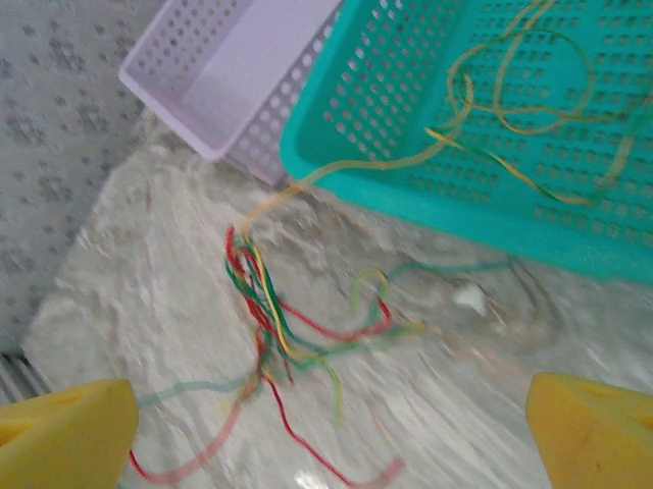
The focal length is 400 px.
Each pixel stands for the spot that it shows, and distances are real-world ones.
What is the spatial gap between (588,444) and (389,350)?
0.740 feet

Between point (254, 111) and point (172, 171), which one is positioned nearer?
point (254, 111)

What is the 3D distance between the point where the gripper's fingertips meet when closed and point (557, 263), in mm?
124

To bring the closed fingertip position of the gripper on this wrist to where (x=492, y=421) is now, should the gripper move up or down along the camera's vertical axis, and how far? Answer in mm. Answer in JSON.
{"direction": "down", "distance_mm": 76}

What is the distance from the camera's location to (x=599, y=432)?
0.232 ft

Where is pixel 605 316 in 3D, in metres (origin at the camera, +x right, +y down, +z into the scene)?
(0.167, 0.043, 0.238)

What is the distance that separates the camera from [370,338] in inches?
12.02

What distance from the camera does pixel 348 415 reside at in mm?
296

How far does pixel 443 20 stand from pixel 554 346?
0.889 ft

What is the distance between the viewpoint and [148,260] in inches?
18.31

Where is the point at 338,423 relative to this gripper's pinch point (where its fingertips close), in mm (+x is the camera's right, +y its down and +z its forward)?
(7, 99, 205)

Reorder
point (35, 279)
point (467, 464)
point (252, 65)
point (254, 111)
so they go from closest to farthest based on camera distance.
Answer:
1. point (467, 464)
2. point (254, 111)
3. point (252, 65)
4. point (35, 279)

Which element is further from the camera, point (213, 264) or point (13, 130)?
point (13, 130)

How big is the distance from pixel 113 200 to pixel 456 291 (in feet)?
1.550

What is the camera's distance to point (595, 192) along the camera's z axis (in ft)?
0.840

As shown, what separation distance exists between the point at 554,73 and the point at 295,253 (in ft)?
0.820

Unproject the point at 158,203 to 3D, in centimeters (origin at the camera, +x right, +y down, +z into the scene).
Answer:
(-20.8, -5.2, 48.9)

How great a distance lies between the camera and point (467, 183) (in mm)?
300

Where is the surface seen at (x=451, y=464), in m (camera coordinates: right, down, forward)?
(0.079, 0.141, 0.254)

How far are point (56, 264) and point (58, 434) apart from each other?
2.137 ft

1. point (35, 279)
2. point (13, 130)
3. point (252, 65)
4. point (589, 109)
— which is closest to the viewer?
point (589, 109)

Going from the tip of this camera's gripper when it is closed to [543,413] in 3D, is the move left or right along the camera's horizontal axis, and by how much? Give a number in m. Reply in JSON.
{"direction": "right", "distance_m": 0.047}

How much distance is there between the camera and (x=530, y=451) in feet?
0.775

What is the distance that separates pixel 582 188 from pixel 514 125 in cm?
7.0

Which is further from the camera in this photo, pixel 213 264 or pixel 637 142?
pixel 213 264

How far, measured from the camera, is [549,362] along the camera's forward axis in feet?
0.802

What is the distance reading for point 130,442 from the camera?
0.092 meters
